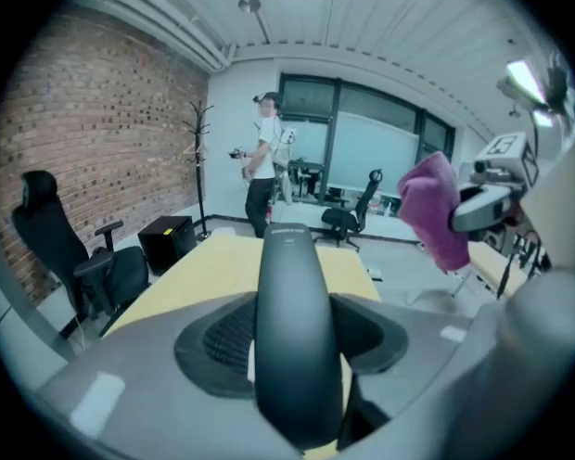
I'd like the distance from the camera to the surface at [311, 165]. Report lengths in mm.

It's 2164 mm away.

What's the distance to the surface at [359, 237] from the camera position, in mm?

About 2301 mm.

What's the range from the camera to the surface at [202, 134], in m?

Looks like 1.817 m.

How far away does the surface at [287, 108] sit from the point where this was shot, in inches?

Somewhere near 72.7 in.

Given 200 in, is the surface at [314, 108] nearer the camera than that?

Yes

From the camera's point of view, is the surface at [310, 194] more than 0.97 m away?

Yes

